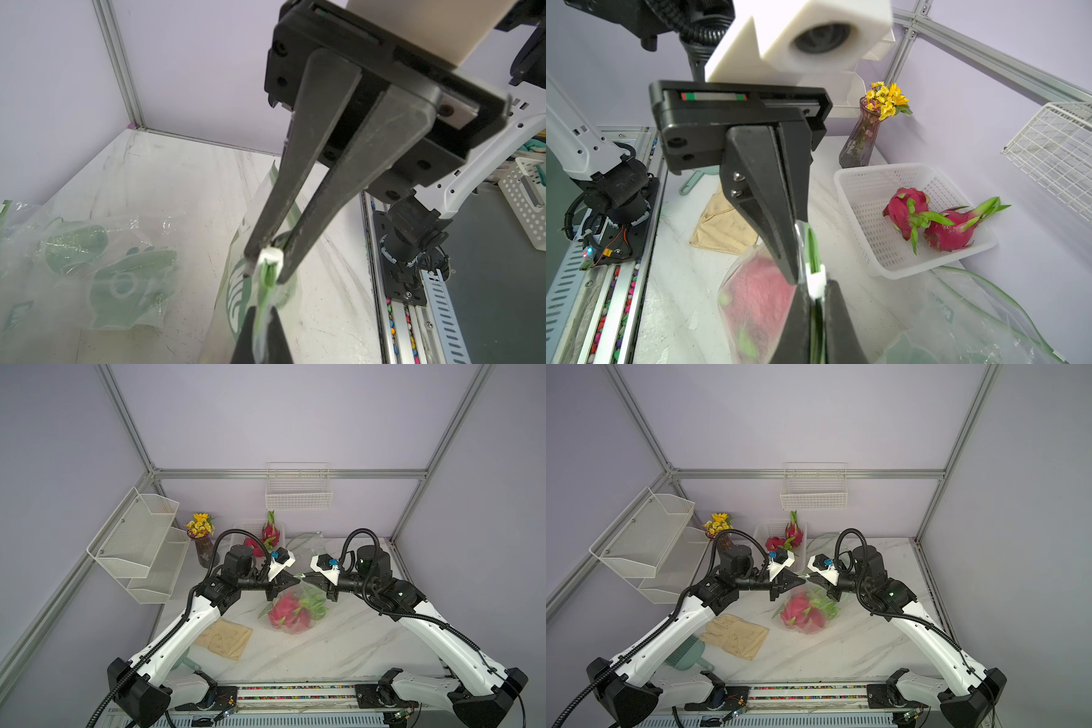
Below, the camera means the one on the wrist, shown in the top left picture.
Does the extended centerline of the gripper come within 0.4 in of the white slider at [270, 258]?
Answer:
no
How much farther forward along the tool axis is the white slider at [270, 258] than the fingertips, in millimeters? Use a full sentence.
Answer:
For the fingertips to be even with the white slider at [270, 258], the arm must advance 8 mm.
